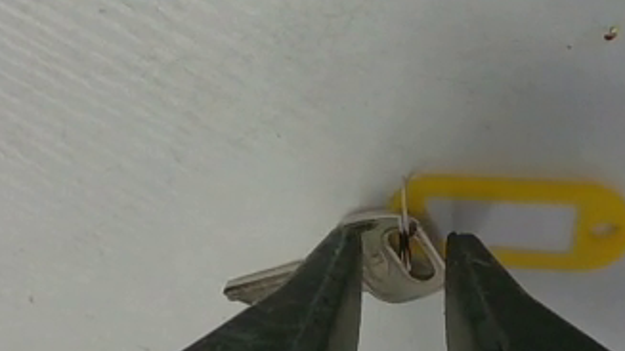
Must the yellow tag near 604,229 travel right to line up horizontally with the gripper, which stays where it is? Write 1 for yes and 0 for no.
0
If the yellow tag near 604,229 stays put, which way does the silver key near 396,283 go to reach it, right or left?
right
which way does the silver key near 396,283 move in the image to get to the yellow tag near 604,229, up or down?
up
